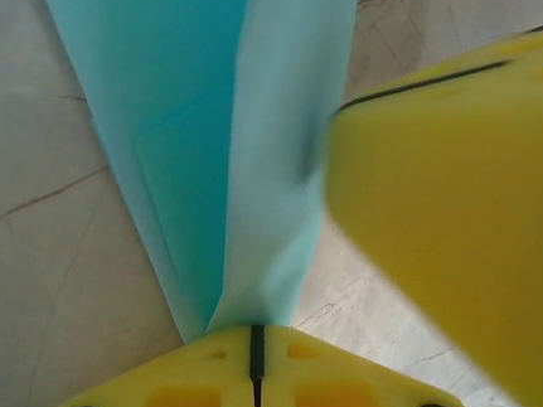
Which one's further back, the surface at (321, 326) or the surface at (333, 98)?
surface at (321, 326)
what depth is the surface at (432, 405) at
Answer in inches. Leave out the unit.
2.5
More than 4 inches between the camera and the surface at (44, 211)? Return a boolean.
False
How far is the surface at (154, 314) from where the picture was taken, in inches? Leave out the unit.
3.1
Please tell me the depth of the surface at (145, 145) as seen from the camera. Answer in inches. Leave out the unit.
2.6
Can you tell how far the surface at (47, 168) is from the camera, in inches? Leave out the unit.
2.4
